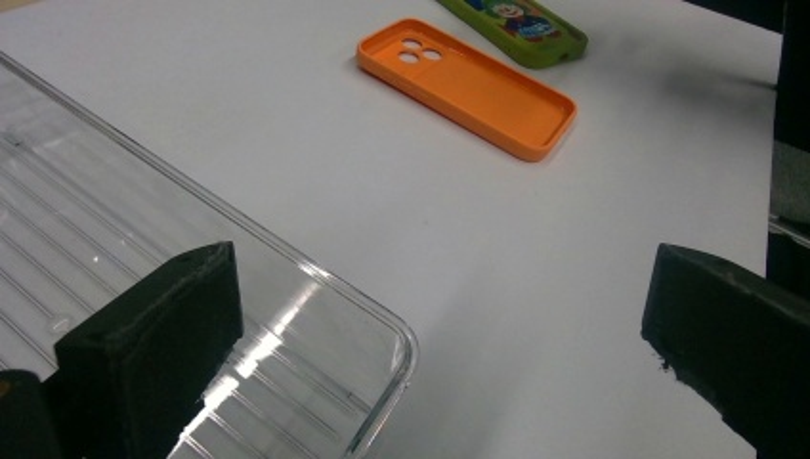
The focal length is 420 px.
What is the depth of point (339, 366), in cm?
17.3
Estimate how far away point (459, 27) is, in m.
0.363
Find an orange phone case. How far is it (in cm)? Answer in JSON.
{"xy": [468, 87], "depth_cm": 30.7}
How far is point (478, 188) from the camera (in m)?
0.246
